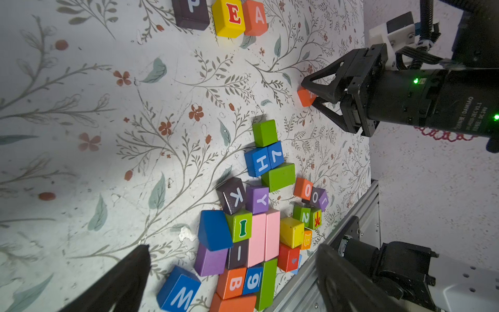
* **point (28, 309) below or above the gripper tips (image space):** below
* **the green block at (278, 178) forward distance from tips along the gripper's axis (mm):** 148
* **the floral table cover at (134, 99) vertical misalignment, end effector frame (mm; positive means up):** 59
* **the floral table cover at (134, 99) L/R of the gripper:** left
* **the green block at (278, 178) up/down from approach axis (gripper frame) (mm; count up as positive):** -54
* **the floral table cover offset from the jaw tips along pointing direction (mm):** 96
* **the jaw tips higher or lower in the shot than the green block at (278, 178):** lower
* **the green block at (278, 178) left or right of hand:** right
